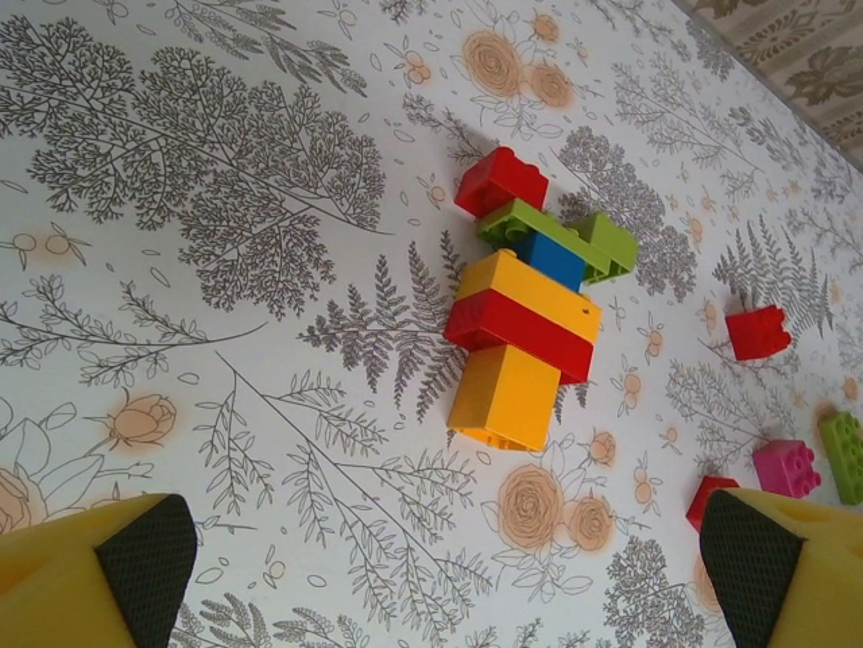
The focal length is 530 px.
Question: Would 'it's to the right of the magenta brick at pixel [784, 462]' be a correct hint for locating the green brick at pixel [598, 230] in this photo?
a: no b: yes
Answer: a

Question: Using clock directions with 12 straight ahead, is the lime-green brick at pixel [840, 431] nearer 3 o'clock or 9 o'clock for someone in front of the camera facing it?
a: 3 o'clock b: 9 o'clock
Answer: b

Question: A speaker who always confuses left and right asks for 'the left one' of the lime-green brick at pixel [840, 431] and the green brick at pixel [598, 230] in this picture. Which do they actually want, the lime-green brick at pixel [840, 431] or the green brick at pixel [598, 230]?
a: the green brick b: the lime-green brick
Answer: b

